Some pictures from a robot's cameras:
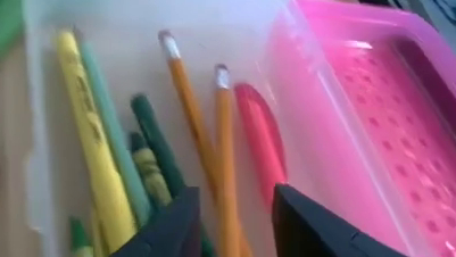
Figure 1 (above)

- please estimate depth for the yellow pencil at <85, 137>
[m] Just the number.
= 0.145
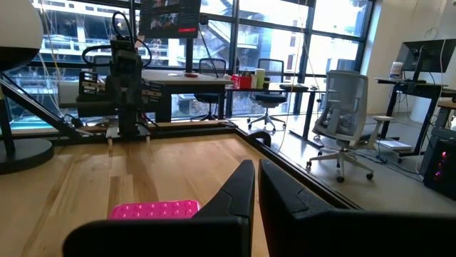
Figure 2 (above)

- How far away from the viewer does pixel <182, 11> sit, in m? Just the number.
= 1.093
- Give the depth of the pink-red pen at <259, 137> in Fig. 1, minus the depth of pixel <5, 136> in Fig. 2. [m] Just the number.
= -0.327
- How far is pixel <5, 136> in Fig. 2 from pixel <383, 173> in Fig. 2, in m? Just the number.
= 3.075
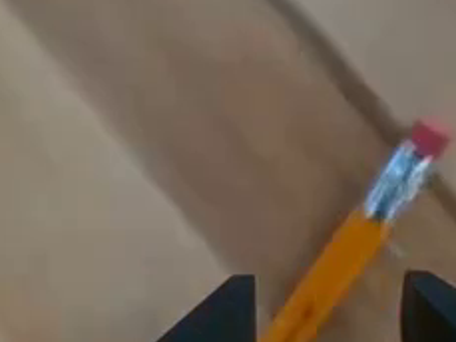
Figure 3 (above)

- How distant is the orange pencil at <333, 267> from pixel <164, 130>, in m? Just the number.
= 0.043
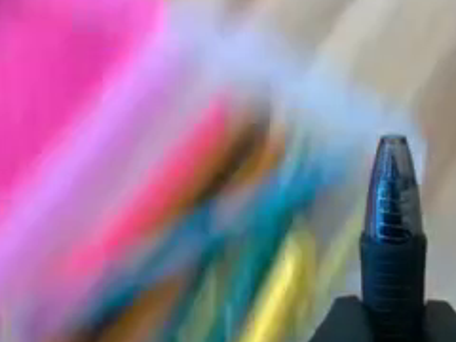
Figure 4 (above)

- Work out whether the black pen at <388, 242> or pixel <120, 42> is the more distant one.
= pixel <120, 42>
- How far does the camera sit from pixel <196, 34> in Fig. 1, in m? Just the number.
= 0.209
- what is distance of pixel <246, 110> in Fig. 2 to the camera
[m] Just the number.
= 3.858
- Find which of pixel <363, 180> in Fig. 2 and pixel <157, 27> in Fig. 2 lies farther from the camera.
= pixel <363, 180> in Fig. 2
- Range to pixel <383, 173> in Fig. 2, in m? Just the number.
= 2.599
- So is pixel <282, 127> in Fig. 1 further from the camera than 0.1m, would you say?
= Yes
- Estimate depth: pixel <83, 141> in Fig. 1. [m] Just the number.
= 0.145
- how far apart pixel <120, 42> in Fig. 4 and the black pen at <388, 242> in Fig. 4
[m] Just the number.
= 0.261
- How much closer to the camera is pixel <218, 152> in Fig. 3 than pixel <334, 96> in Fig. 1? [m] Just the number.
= 0.052
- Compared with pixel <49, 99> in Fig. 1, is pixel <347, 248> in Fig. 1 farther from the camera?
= No
